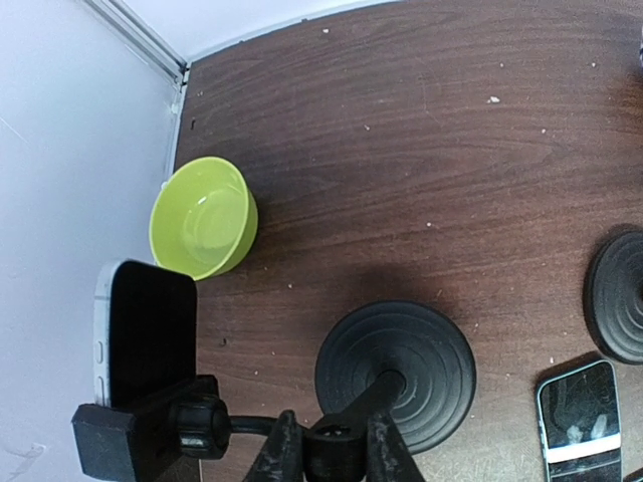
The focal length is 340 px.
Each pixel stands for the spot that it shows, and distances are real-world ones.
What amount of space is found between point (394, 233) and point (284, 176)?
0.121 metres

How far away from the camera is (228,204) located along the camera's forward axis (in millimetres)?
316

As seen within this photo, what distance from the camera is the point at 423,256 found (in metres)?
0.268

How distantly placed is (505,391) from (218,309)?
267mm

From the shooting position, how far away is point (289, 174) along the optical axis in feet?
1.047

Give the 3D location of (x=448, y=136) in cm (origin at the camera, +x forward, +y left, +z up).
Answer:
(28.1, -10.6, 10.4)

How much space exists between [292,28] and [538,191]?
13.52 inches

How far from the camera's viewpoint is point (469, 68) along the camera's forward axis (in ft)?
0.940

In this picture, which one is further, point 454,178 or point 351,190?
point 351,190

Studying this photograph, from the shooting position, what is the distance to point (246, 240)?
10.95 inches

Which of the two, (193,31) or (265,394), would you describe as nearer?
(265,394)

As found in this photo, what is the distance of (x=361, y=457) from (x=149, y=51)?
1.737ft

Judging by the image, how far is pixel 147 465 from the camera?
81 millimetres

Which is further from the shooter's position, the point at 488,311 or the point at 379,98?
the point at 379,98

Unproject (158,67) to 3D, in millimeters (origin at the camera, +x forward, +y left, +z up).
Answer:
(412, 259, 276)

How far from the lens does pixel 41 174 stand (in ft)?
0.811

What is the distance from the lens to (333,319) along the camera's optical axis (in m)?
0.279

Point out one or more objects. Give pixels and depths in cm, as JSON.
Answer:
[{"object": "dark phone", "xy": [152, 336], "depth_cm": 11.6}]
